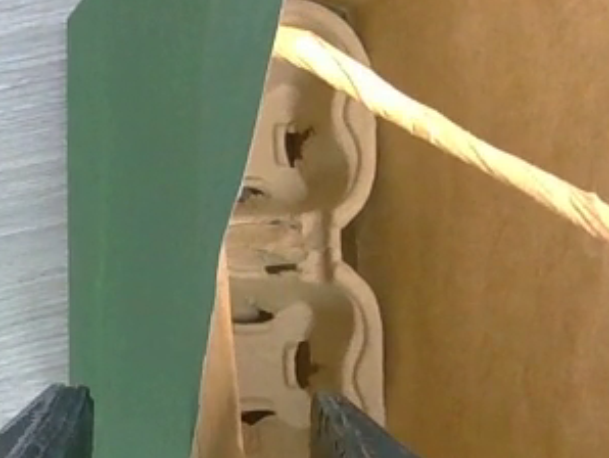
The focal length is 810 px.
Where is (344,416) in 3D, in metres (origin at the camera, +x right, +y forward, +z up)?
(0.006, 0.124, -0.029)

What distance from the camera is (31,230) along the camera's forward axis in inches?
14.30

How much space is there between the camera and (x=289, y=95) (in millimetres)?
344

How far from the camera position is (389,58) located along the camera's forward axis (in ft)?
1.122

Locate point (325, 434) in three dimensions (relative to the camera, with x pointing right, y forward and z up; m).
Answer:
(0.003, 0.126, -0.033)

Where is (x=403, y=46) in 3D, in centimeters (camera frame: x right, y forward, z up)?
(3.8, 33.3, 7.2)

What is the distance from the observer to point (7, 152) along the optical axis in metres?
0.362

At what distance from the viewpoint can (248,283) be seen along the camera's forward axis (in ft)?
1.133

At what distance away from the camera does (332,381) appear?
35.1 centimetres

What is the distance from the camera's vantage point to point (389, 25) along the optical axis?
340 mm

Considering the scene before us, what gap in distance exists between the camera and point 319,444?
13.1 centimetres

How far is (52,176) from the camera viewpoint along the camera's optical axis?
1.202ft
